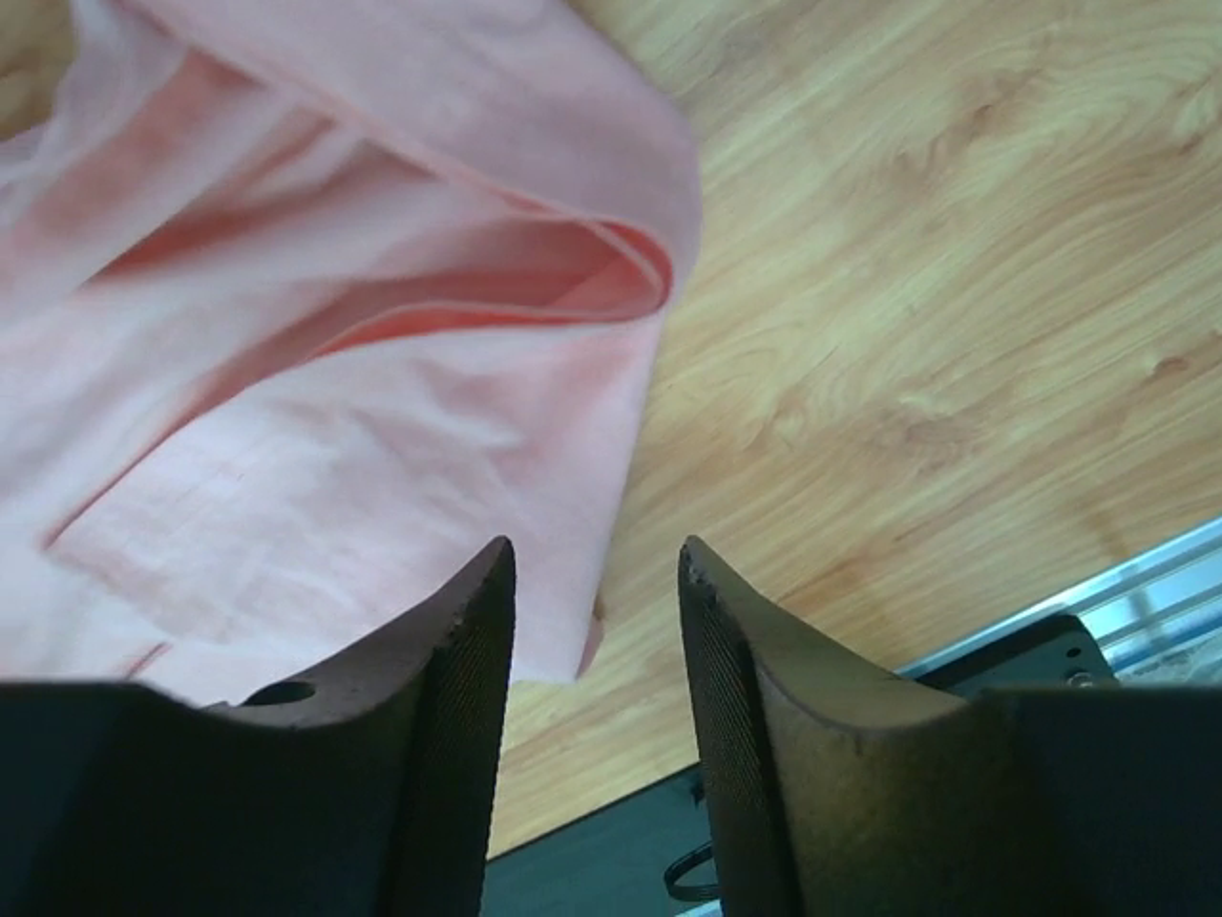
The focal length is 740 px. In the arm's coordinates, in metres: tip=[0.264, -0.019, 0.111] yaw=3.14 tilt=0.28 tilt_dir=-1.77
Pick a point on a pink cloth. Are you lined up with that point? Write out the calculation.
Pink cloth: pixel (346, 262)
Where the gripper would land: (582, 344)
Offset right in the image ≈ -0.068 m
Offset up in the image ≈ 0.028 m
Image right, in the arm's axes = (cos(yaw), sin(yaw)) = (cos(3.14), sin(3.14)) = (-1.000, 0.002)
Image up, in the arm's axes = (-sin(yaw), cos(yaw)) = (-0.002, -1.000)
Move = offset right * image right + offset up * image up = -0.068 * (-1.000, 0.002) + 0.028 * (-0.002, -1.000) = (0.068, -0.028) m
New position = tip + move = (0.264, -0.019) + (0.068, -0.028) = (0.332, -0.047) m
Distance to move = sqrt(0.068^2 + (-0.028)^2) = 0.074 m
Lined up (within 0.02 m)? 0.074 >= 0.02, so no
